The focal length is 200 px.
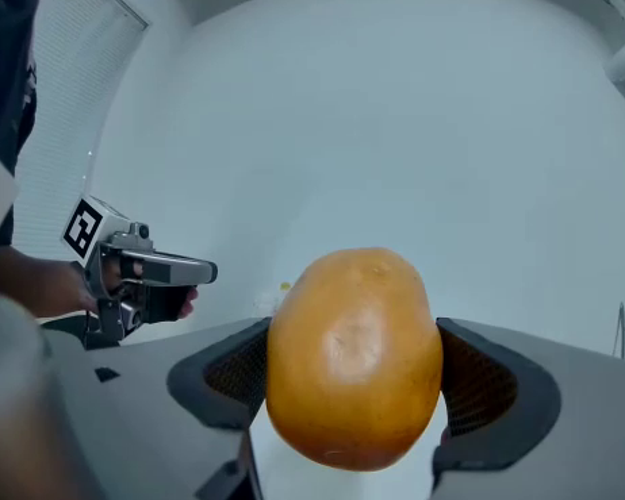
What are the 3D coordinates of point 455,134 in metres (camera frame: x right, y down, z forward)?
(0.473, -0.389, 0.510)

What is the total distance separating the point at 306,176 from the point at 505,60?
1.001m

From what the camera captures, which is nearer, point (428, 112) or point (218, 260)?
point (428, 112)

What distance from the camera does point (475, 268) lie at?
530 millimetres

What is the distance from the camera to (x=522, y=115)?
1.307 ft

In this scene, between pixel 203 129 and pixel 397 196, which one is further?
pixel 203 129

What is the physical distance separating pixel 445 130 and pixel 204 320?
47.15 inches

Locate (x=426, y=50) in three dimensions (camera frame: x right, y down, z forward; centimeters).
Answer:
(41.9, -80.0, 49.7)

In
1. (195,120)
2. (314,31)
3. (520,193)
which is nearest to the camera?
(520,193)

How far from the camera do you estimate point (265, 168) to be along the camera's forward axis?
73.6 centimetres

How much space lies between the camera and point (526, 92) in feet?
1.213

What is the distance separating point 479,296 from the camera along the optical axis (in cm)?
53.1

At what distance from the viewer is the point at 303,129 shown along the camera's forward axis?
68.2 cm

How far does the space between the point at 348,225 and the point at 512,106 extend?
0.794 meters

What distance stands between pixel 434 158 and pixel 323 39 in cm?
74.5

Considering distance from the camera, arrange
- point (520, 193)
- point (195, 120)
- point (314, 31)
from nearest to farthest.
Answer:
point (520, 193) → point (314, 31) → point (195, 120)

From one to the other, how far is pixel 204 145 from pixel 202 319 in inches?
29.65

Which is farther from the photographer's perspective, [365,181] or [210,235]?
[210,235]

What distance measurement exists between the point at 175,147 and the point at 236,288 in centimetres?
76.5

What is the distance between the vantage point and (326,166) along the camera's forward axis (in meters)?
0.664

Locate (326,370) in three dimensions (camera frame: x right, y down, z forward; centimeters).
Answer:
(0.5, 5.5, 8.8)

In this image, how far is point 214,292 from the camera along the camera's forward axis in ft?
2.735

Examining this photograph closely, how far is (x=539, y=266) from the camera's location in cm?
44.3
